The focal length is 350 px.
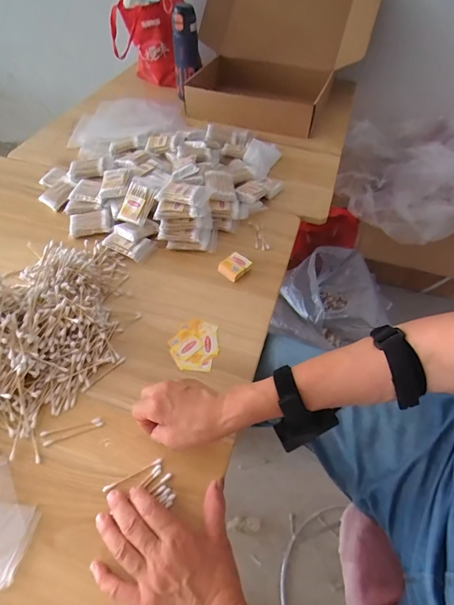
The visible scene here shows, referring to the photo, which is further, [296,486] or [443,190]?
[443,190]

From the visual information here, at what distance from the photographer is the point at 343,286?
1.061m

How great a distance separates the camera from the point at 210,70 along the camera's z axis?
1101 mm

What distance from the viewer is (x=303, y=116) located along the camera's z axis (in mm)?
865

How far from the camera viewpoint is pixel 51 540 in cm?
38.0

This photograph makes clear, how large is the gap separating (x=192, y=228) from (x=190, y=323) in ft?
0.604

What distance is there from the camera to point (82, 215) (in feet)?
2.266

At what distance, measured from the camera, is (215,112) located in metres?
0.968

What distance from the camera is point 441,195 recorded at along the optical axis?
988mm

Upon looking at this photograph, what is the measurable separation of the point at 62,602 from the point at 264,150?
834mm

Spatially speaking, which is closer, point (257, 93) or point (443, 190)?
point (443, 190)

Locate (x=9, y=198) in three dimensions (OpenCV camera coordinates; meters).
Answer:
(-0.463, -0.220, 0.753)

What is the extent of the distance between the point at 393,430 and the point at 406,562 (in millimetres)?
137

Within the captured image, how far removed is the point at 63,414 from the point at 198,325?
8.69 inches

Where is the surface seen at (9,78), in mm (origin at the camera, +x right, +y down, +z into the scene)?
(-933, -960, 1518)

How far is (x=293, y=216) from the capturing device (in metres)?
0.724

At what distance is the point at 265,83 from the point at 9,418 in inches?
43.11

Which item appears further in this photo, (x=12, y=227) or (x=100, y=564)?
(x=12, y=227)

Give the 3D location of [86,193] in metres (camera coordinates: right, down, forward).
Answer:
(-0.278, -0.217, 0.701)

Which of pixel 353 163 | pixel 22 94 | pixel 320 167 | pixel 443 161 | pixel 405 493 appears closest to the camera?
pixel 405 493

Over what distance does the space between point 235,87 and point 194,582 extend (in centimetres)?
125.8

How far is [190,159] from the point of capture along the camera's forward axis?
74.5 cm

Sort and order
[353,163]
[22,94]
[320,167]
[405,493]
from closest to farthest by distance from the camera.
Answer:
[405,493] → [320,167] → [353,163] → [22,94]
